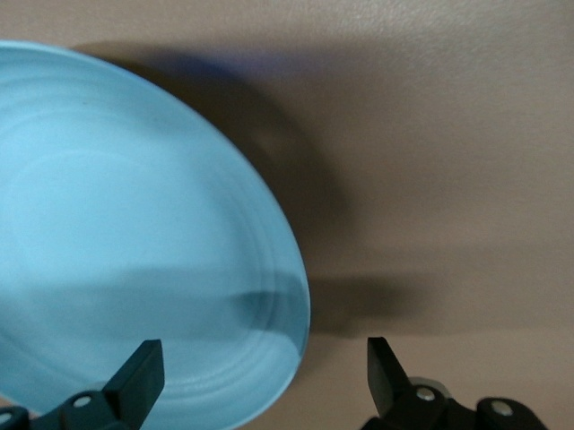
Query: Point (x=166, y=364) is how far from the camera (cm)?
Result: Point (x=166, y=364) sits about 18.8 cm away.
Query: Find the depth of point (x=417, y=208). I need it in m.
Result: The depth is 0.139 m.
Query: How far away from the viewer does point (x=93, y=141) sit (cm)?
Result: It's roughly 14.1 cm from the lens.
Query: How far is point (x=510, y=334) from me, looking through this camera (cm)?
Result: It's roughly 15.9 cm from the lens.
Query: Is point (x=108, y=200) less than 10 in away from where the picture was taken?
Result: yes
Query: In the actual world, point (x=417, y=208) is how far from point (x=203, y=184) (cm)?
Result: Somewhere around 8.7 cm.
